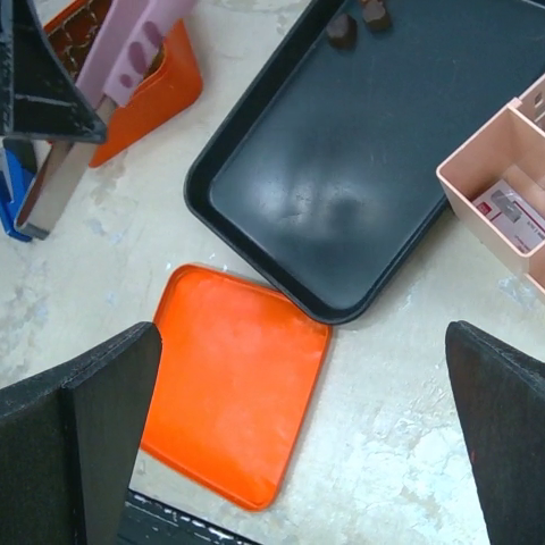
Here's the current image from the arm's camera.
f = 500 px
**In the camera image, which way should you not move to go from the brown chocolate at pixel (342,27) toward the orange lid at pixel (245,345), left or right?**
right

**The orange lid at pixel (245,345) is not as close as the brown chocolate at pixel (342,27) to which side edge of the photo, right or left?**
right

